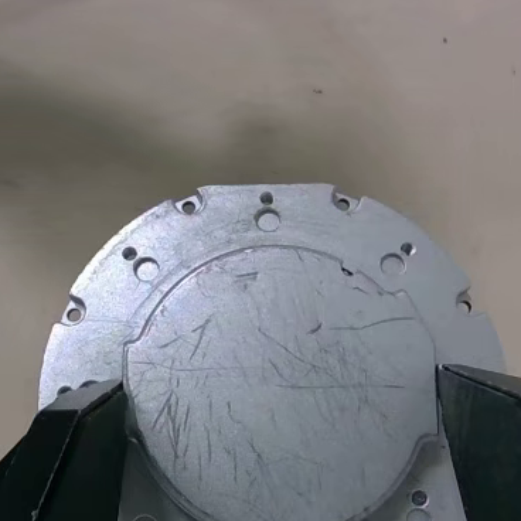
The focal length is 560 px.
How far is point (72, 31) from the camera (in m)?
0.215
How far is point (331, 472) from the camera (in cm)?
9.2
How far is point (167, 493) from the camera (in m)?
0.092
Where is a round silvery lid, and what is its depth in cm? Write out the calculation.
Pixel: (276, 323)
Edges: (44, 368), (441, 439)
Size in the image = sqrt((441 - 44)^2 + (439 - 368)^2) = 403 px
Actual size ≈ 7.1 cm
Distance from the camera = focal length * actual size / size in the image = 560 * 7.1 / 403 = 9.9 cm
